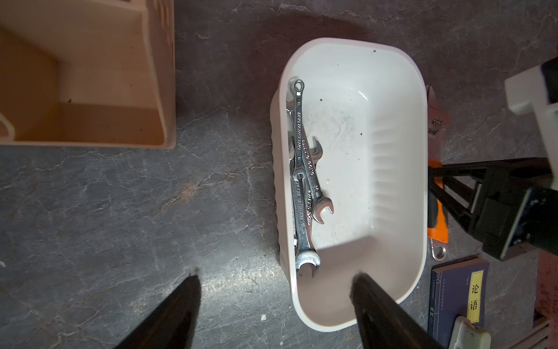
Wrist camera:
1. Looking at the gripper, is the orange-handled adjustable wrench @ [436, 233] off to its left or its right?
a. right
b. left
a
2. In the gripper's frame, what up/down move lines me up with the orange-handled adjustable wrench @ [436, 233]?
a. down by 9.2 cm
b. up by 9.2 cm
a
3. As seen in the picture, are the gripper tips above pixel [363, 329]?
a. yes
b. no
a
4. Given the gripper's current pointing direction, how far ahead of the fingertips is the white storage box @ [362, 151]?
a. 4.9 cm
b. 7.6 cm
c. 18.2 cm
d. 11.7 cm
c
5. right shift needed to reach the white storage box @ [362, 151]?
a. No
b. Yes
b
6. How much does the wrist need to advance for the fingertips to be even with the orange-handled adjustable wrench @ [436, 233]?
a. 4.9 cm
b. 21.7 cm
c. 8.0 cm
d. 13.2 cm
d
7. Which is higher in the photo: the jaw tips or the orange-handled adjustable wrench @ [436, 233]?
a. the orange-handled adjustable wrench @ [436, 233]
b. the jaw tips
a
